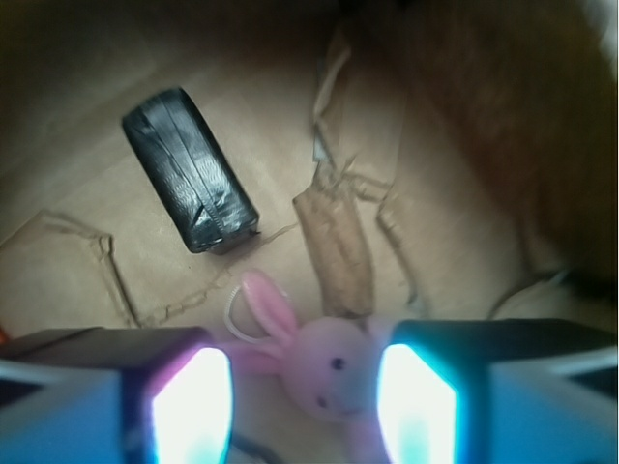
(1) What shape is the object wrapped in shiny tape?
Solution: A rectangular block
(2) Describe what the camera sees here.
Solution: A wrapped block, a long-eared toy and some crumpled strips lie on a plain brownish surface. The gripper's two jaws reach in from the bottom corners, with bright glare on their tips. Blurry dark shapes fill the top and right side of the view.
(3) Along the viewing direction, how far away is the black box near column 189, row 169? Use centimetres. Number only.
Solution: 10.8
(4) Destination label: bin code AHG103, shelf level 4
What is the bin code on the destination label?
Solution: AHG103
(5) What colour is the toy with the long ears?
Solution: Pink
